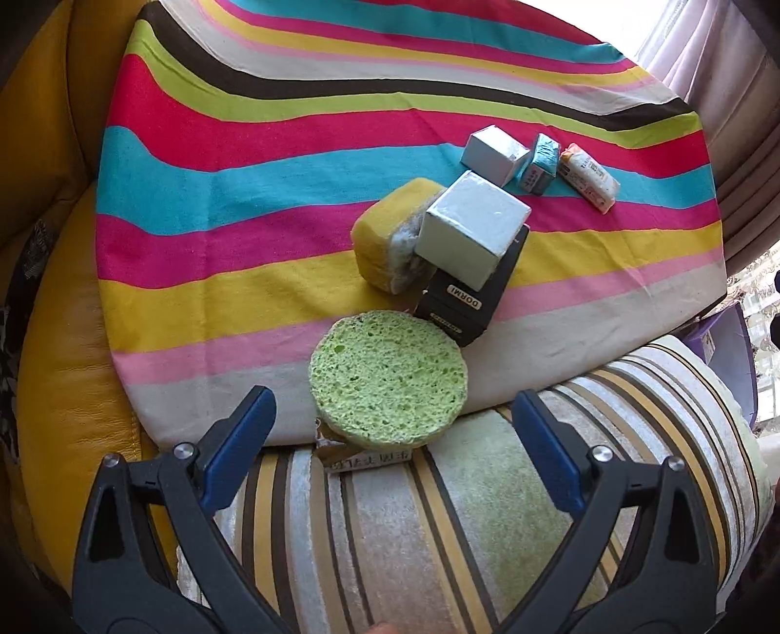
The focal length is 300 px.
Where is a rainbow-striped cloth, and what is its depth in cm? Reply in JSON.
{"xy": [243, 161], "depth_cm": 21.7}
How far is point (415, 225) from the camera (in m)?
0.15
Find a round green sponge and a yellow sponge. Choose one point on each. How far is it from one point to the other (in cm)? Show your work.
Round green sponge: pixel (388, 380), depth ≈ 14.3 cm
Yellow sponge: pixel (385, 234), depth ≈ 14.7 cm
Difference across the image ≈ 7.1 cm
Depth difference = 14.7 - 14.3 = 0.4 cm
Total distance = √(difference across the image² + depth difference²) = √(7.1² + 0.4²) = 7.1 cm
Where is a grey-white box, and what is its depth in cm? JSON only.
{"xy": [470, 230], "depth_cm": 12.7}
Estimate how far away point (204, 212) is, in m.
0.19
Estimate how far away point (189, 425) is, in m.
0.15
